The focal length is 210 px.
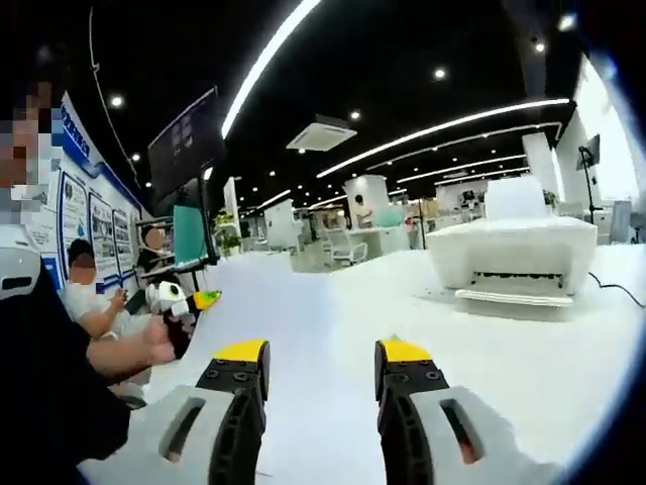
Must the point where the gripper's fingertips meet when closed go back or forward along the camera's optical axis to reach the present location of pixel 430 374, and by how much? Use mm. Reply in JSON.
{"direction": "back", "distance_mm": 62}

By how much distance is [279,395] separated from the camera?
216mm

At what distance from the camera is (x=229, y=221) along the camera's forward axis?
336.9 cm

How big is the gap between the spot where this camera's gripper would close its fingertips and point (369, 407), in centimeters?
13.6

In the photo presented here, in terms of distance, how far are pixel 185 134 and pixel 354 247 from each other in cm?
302.9

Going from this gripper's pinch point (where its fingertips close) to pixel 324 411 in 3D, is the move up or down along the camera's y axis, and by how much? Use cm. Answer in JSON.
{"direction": "down", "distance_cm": 12.7}

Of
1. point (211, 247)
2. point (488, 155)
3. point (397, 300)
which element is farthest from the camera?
point (488, 155)

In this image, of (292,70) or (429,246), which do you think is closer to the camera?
(429,246)

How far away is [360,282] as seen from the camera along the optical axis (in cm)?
69.5

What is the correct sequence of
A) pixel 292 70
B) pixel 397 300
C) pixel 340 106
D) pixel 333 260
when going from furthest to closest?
pixel 333 260, pixel 340 106, pixel 292 70, pixel 397 300

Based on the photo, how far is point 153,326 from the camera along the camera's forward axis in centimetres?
27.8

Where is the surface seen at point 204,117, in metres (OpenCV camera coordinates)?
(-0.483, -0.526, 0.658)

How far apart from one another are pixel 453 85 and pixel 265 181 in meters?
4.745

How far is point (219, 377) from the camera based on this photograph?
6.6 centimetres

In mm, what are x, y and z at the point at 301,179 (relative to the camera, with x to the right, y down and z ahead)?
(-525, -1677, 5166)

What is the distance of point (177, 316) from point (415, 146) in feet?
18.700

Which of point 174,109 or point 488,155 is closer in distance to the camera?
point 174,109

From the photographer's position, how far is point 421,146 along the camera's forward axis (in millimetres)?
4573

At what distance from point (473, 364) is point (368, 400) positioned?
0.145 meters

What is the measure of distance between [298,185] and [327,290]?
488.0cm

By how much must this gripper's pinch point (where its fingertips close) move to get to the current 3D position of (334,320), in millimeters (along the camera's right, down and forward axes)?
(15, 104, 306)

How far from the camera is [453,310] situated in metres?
0.351

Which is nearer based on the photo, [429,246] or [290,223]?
[429,246]

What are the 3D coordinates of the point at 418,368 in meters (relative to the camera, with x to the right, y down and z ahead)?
(0.040, 0.051, 0.072)

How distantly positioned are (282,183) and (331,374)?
5339 mm

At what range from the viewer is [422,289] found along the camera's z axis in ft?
1.693

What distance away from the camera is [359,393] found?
0.670 ft
